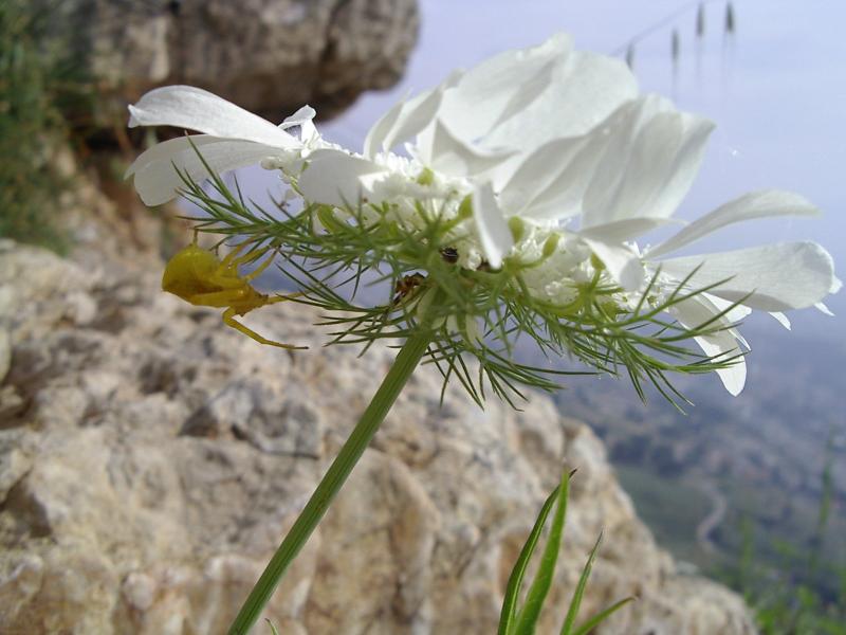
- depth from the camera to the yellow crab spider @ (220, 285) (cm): 10.4
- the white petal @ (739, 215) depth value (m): 0.092
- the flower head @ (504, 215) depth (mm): 90
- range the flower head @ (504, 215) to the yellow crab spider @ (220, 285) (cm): 2.9
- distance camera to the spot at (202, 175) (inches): 4.2
